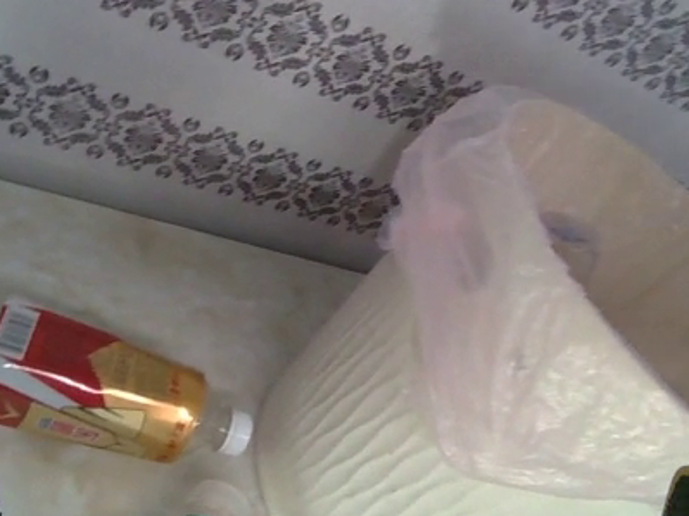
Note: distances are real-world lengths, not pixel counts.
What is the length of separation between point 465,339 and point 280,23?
0.295 metres

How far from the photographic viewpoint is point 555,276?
0.294 meters

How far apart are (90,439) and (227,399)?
130 millimetres

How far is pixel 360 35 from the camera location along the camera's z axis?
0.515 meters

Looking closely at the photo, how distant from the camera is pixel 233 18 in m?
0.482

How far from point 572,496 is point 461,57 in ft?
1.192

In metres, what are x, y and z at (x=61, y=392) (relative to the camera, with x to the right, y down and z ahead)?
(-0.165, 0.078, 0.389)

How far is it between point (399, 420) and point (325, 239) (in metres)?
0.334

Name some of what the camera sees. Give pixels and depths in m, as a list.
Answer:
- pinkish liner bag [472,259]: 0.313 m

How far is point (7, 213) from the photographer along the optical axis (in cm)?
51.3

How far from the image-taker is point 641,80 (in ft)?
2.020

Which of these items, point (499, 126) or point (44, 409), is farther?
point (44, 409)

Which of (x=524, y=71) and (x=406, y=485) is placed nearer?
(x=406, y=485)

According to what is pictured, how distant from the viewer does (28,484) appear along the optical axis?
0.405 metres

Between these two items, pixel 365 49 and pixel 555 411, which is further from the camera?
pixel 365 49

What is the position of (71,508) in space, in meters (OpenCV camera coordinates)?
(-0.167, 0.153, 0.411)

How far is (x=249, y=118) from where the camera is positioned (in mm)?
555

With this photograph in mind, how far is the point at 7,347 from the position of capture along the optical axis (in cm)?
38.0
